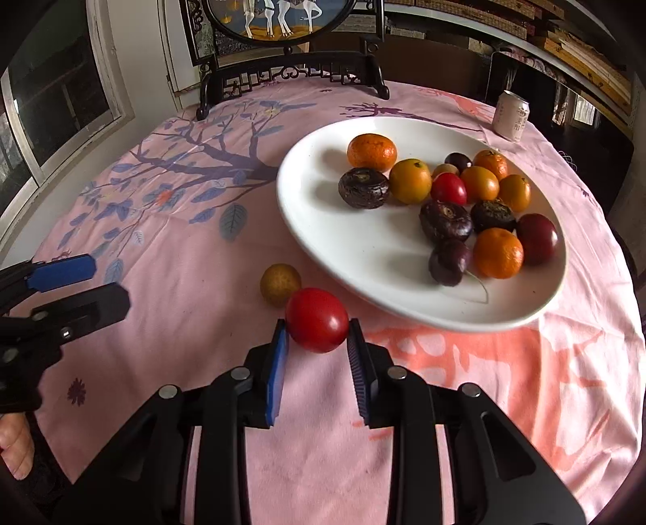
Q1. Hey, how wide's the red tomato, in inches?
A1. 1.2

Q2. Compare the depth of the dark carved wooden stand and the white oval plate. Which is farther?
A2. dark carved wooden stand

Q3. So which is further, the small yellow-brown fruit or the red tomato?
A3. small yellow-brown fruit

